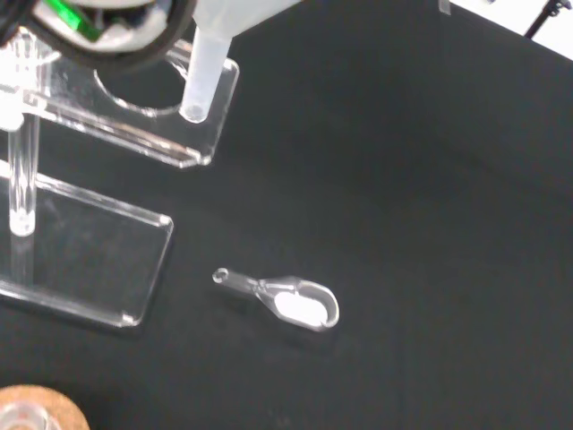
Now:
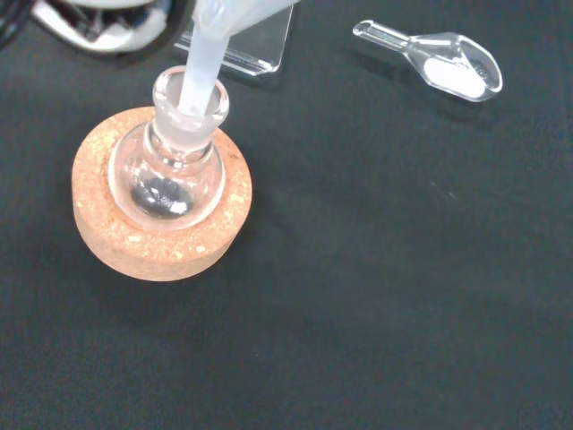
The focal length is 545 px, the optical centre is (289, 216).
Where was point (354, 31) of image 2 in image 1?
[214, 278]
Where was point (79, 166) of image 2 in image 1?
out of view
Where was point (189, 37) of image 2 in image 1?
[65, 298]
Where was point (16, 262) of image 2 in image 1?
out of view
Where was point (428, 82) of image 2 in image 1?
[277, 315]
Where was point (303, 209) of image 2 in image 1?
out of view
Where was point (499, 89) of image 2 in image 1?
[335, 320]
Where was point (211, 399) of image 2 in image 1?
out of view
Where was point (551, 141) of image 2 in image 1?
[383, 361]
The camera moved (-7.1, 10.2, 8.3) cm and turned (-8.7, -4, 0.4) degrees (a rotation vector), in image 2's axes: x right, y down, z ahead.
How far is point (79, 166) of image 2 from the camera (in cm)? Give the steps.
Same point in image 1: out of view, so can't triangulate
Estimated depth ≈ 23.5 cm
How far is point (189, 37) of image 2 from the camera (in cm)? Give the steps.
Same point in image 1: (65, 298)
Lens distortion: small
Corrected for the turn = (65, 298) rotated by (8.7, 4, -0.4) degrees = (111, 215)
Shift in y = 215 - 37 = 178 px
Pixels from centre = 215 - 216 = -1 px
Depth = (focal length · move down - pixels from centre · move ahead) / shift = (545 · 10.2 - (-1) · 8.3) / 178 = (5559 - (-8.3)) / 178 = 5567.3 / 178 = 31.3 cm
